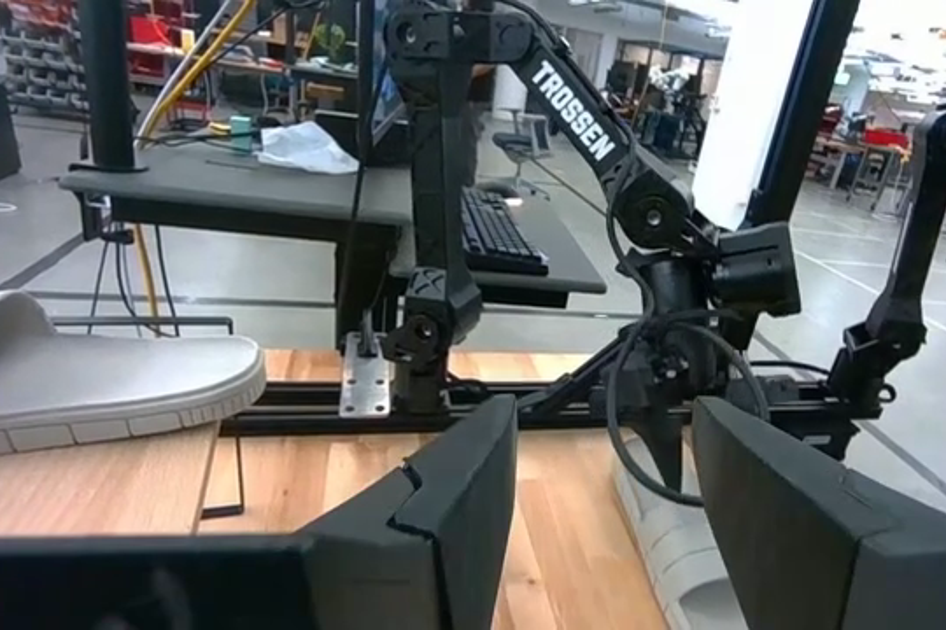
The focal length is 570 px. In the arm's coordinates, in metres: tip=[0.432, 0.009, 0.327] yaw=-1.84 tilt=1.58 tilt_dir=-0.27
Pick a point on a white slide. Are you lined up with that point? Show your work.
White slide: at (84, 387)
Going straight down, the gripper lands: below the picture
Offset right in the picture ≈ -0.268 m
Offset up in the picture ≈ 0.195 m
Picture right, in the arm's axes = (cos(yaw), sin(yaw)) = (cos(-1.84), sin(-1.84)) = (-0.266, -0.964)
Picture up, in the arm's axes = (-sin(yaw), cos(yaw)) = (0.964, -0.266)
Move = offset right × picture right + offset up × picture up = -0.268 × (-0.266, -0.964) + 0.195 × (0.964, -0.266) = (0.259, 0.206) m
Target = tip + move = (0.432, 0.009) + (0.259, 0.206) = (0.691, 0.215) m
Length of the move = √(0.259² + 0.206²) = 0.331 m
Lined up (within 0.02 m)? 0.331 ≥ 0.02, so no
